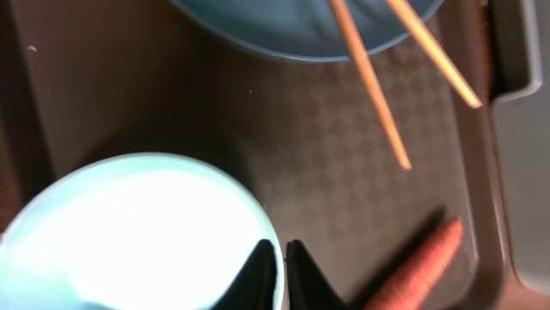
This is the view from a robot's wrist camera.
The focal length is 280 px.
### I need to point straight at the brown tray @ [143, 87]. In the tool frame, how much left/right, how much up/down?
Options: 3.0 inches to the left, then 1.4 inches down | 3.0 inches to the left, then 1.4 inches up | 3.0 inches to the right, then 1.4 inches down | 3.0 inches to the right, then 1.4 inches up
3.0 inches to the left, then 1.4 inches up

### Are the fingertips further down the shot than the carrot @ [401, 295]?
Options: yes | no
no

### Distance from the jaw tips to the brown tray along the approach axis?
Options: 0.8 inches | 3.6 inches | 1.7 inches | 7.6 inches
3.6 inches

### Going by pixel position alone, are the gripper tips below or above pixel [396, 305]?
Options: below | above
above

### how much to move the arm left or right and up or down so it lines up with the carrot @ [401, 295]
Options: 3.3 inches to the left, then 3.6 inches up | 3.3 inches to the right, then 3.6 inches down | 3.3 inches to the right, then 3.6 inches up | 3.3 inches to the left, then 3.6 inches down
3.3 inches to the right, then 3.6 inches down

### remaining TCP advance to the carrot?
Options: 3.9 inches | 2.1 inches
2.1 inches

